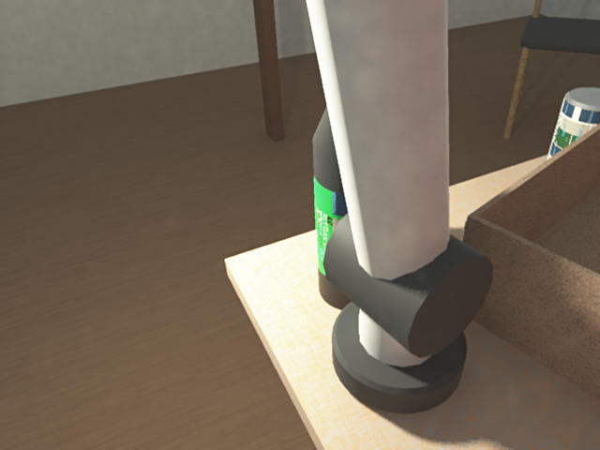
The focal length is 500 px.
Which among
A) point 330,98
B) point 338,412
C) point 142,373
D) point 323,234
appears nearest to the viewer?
point 330,98

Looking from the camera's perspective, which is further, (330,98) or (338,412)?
(338,412)

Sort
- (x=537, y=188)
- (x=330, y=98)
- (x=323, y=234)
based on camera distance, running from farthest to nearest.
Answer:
(x=537, y=188) → (x=323, y=234) → (x=330, y=98)

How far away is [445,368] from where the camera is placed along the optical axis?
429mm

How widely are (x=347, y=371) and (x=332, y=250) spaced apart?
111mm

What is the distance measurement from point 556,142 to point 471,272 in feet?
1.47

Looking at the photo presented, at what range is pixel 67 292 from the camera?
1.69 metres

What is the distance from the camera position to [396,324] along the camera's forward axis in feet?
1.21

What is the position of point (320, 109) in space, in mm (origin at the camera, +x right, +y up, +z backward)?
(112, 646, -2779)

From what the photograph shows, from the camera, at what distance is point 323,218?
1.568ft

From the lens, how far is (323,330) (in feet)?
1.69

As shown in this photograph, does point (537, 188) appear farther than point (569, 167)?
No

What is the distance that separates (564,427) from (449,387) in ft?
0.32

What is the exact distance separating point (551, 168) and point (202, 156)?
2.04 meters

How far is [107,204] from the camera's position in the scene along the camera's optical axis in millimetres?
2115

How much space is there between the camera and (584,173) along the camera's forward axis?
24.39 inches

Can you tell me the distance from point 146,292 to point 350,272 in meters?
1.41

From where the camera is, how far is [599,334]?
407mm

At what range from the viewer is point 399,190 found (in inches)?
12.11

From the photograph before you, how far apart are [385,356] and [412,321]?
9.1 cm

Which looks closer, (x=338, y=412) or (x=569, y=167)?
(x=338, y=412)

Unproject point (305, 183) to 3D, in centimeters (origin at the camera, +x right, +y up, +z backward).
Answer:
(2.2, 18.2, -217.2)

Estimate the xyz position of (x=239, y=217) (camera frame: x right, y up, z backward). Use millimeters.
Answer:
(-242, 28, -1990)
